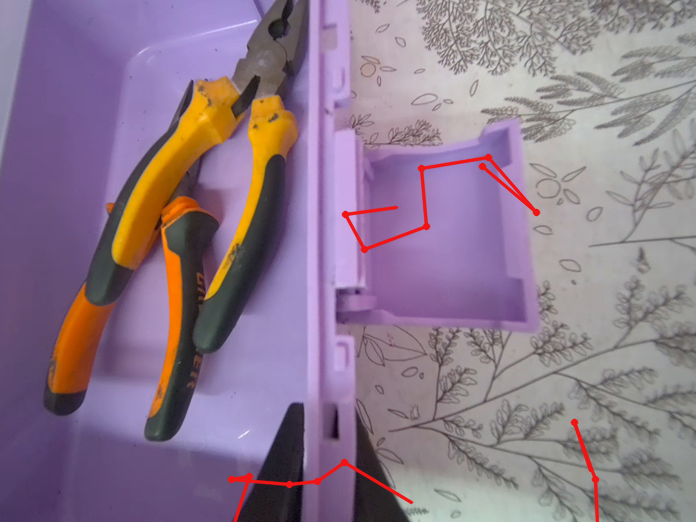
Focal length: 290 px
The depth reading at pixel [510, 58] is five inches.
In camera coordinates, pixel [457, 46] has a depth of five inches.
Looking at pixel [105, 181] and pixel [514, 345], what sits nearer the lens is pixel [514, 345].
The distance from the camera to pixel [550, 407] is five inches.
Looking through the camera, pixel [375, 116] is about six inches away.
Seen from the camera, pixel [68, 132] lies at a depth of five inches.
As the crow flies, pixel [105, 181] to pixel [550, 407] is nine inches.
